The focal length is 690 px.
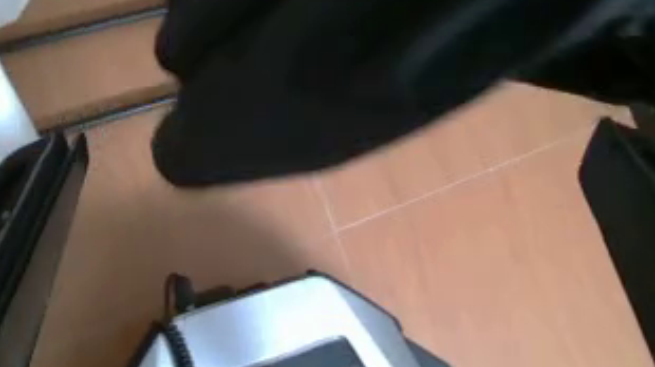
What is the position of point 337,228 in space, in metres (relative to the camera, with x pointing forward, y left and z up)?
(1.326, -0.016, -0.084)

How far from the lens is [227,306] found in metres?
0.958

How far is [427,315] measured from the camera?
53.91 inches

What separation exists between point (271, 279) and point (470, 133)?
53.7 centimetres

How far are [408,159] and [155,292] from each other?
1.869 feet

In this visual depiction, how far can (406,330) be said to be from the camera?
134.4cm

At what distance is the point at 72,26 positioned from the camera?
1.178m

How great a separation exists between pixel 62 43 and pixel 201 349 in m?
0.600

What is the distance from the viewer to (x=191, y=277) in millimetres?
1205

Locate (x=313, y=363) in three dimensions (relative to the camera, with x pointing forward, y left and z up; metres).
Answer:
(0.998, 0.021, -0.259)

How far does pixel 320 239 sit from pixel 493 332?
41.4 cm

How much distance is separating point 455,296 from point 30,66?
2.975 ft

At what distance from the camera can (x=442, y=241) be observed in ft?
4.629

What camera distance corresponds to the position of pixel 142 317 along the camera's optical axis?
1157mm

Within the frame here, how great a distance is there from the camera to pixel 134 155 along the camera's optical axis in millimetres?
1195

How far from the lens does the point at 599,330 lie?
151.8 cm

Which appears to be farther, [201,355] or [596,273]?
[596,273]

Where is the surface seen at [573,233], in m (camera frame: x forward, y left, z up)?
(1.541, -0.532, -0.106)

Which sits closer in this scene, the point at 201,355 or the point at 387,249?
the point at 201,355

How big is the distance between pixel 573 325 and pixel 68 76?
1128 millimetres

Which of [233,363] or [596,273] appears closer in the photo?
[233,363]
